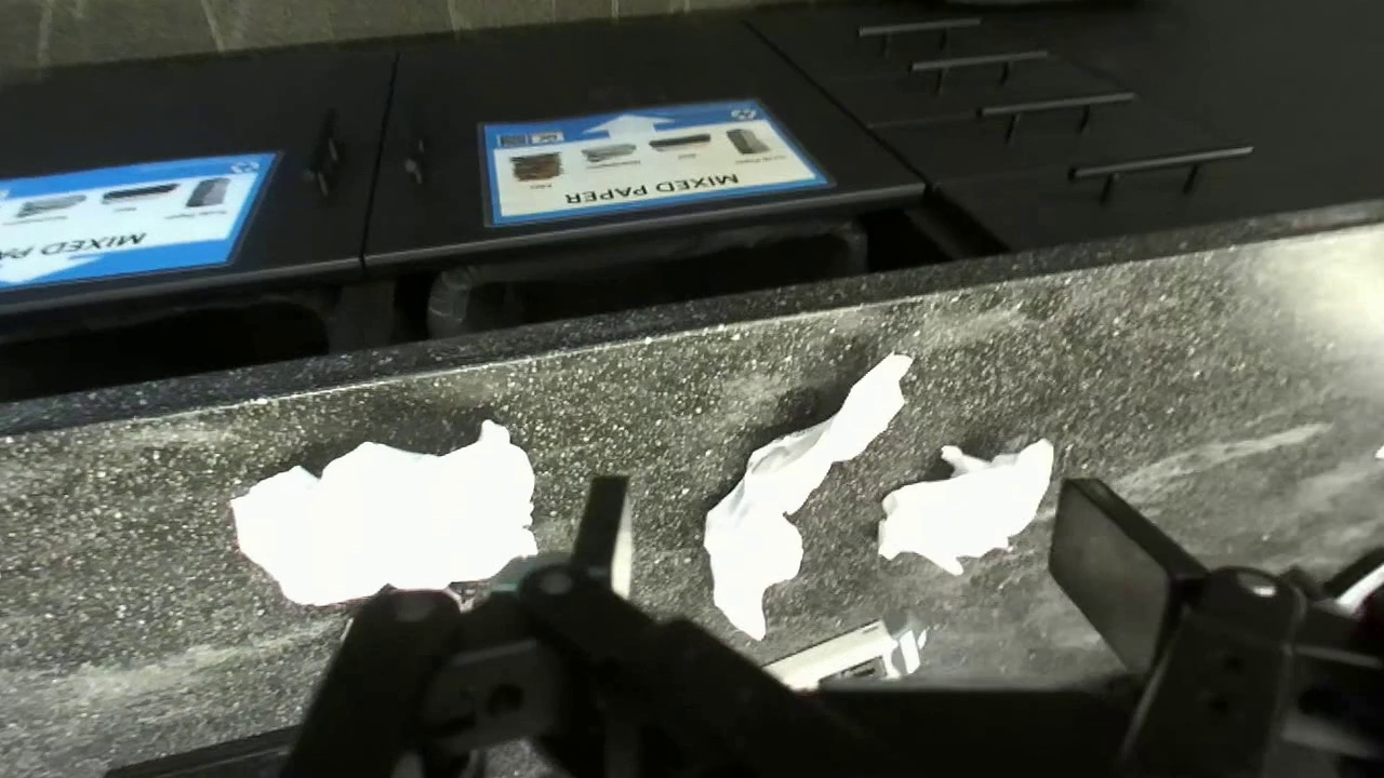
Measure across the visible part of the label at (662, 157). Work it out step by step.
Actual size ≈ 27.7 cm
Endpoints: (489, 175), (795, 145)
Size in the image = √((795 − 489)² + (175 − 145)²) = 307 px
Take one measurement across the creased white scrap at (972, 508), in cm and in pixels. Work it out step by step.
Actual size ≈ 11.9 cm
Endpoints: (886, 515), (1038, 504)
Size in the image = √((1038 − 886)² + (515 − 504)²) = 152 px
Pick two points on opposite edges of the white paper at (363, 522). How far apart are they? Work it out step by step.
Actual size ≈ 17.7 cm
Endpoints: (239, 544), (532, 493)
Size in the image = √((532 − 239)² + (544 − 493)²) = 297 px
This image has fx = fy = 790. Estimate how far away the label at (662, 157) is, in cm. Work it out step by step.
Depth = focal length × actual size ÷ size in the image = 790 × 27.7 ÷ 307 = 71.3 cm
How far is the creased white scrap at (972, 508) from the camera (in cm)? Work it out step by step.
Depth = focal length × actual size ÷ size in the image = 790 × 11.9 ÷ 152 = 61.8 cm
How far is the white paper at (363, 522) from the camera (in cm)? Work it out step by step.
Depth = focal length × actual size ÷ size in the image = 790 × 17.7 ÷ 297 = 47.1 cm
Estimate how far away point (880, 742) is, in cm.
8.1
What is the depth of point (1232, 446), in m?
0.677
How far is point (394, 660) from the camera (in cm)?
9.6
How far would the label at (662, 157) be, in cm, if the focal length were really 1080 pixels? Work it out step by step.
Depth = focal length × actual size ÷ size in the image = 1080 × 27.7 ÷ 307 = 97.4 cm
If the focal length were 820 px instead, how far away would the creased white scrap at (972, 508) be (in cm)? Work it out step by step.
Depth = focal length × actual size ÷ size in the image = 820 × 11.9 ÷ 152 = 64.2 cm
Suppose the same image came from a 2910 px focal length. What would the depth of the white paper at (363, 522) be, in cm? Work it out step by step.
Depth = focal length × actual size ÷ size in the image = 2910 × 17.7 ÷ 297 = 173.4 cm
